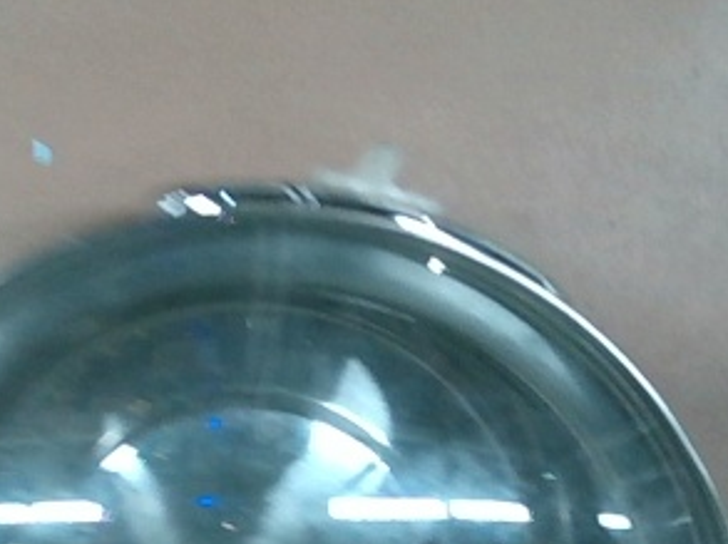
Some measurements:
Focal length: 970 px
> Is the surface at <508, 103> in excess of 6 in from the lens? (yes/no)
Yes
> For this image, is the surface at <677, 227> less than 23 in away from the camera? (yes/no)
Yes
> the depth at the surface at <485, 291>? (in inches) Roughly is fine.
9
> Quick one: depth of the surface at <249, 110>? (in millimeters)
345
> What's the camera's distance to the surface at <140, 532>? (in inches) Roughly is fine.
9
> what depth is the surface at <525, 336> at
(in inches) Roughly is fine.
9
